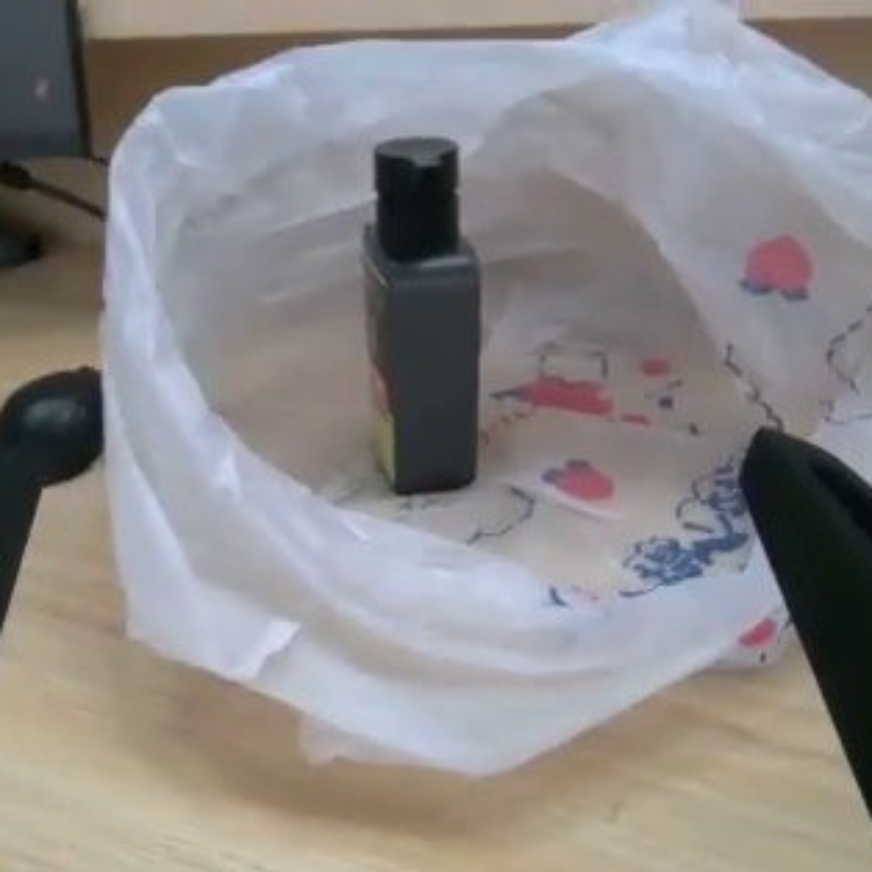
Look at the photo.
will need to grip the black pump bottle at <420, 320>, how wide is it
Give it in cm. 4.2
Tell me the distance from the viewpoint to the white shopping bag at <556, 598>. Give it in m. 0.306
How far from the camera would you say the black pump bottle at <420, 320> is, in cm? 34.6
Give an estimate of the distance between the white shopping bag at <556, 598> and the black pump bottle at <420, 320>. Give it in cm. 11.7
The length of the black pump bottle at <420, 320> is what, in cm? 13.8
